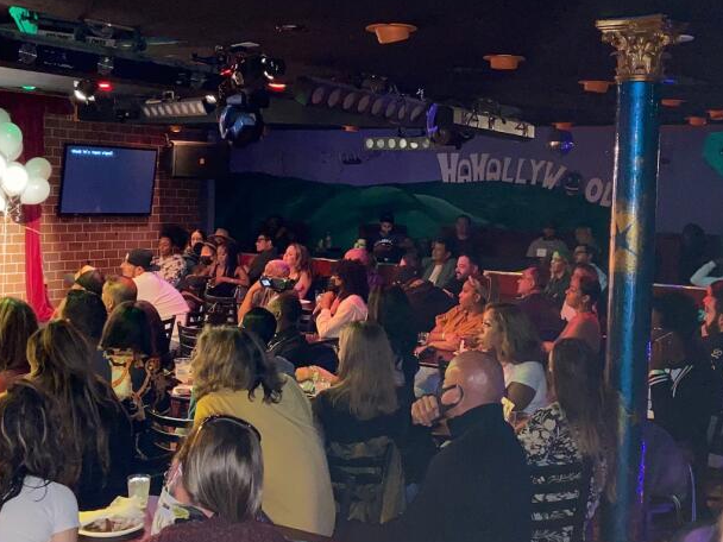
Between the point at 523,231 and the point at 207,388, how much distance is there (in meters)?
10.7

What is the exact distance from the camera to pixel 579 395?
152 inches

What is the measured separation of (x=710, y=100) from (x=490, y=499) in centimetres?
711

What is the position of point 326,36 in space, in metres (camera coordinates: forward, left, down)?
(6.14, 0.21, -1.46)

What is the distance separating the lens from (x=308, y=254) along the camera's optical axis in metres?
13.7

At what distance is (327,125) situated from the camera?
46.0 ft

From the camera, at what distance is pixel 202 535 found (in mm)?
2280

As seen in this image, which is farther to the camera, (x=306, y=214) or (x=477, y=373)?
(x=306, y=214)

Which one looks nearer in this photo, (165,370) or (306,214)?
(165,370)

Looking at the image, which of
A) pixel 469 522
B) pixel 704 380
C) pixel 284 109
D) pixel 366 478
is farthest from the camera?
pixel 284 109

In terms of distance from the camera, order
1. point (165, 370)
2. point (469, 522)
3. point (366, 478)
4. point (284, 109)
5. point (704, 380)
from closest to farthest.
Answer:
point (469, 522) < point (366, 478) < point (704, 380) < point (165, 370) < point (284, 109)

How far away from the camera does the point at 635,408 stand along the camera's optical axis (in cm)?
415

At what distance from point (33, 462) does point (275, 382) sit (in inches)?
43.4

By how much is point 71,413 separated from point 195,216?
1038 cm

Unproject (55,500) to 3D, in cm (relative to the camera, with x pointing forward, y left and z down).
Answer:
(276, 85, 64)

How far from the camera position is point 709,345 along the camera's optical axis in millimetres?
5145

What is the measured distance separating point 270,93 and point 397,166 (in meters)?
5.34

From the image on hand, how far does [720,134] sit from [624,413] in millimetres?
9417

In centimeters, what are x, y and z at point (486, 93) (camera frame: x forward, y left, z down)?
(941, -121, -170)

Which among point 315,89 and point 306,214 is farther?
point 306,214

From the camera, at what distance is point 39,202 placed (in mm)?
10478

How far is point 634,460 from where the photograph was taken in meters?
4.15

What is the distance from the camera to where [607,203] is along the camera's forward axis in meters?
13.2
